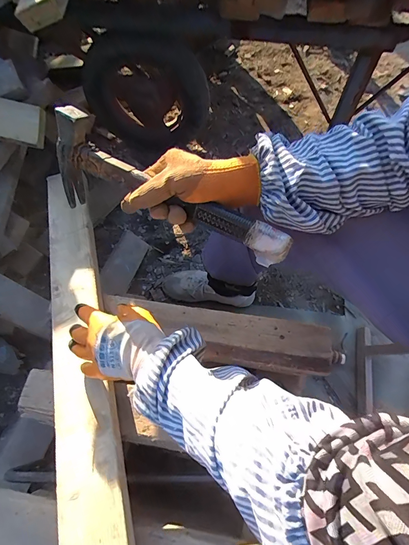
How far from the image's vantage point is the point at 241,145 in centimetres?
117.4

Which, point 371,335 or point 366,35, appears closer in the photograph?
point 366,35

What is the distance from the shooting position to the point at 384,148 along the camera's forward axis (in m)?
0.354

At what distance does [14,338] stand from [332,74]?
4.772ft

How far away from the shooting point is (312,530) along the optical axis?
0.686 ft

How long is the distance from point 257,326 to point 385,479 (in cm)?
41.1

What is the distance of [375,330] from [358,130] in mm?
650

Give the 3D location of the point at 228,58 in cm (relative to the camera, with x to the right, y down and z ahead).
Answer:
(9.8, -87.9, 128.1)

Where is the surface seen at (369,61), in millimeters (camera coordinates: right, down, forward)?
(391, -501, 743)

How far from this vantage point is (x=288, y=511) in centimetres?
22.0

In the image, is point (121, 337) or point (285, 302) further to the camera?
point (285, 302)

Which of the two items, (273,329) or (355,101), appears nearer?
(273,329)

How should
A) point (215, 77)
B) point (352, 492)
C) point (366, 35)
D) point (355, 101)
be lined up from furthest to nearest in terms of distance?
point (215, 77) > point (355, 101) > point (366, 35) > point (352, 492)

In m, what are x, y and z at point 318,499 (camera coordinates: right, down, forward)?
(0.078, 0.155, 0.213)

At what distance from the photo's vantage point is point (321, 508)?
0.209m

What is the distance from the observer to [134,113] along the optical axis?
111.9cm

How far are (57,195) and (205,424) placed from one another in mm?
626

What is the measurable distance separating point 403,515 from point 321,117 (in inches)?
48.64

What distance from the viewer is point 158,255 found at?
101.3cm

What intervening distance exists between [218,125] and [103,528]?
1.184 metres

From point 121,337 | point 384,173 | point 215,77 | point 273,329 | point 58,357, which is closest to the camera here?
point 384,173

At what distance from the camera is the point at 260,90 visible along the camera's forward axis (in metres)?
1.255

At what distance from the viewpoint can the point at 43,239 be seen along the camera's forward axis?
97.1 cm
